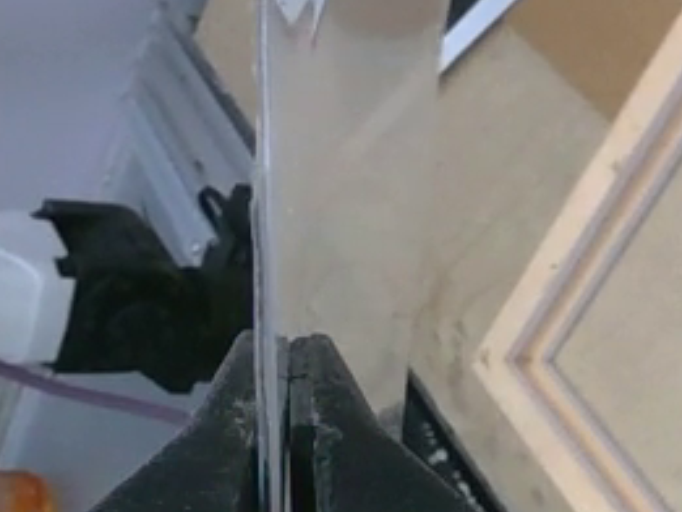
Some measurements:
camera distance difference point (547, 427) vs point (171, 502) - 37.5 centimeters
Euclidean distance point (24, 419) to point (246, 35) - 45.7 centimeters
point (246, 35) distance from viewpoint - 71.6 centimeters
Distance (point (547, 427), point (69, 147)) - 51.4 centimeters
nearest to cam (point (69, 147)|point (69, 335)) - point (69, 335)
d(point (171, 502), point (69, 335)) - 46.4 centimeters
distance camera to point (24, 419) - 99.8 centimeters
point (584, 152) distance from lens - 47.0 centimeters
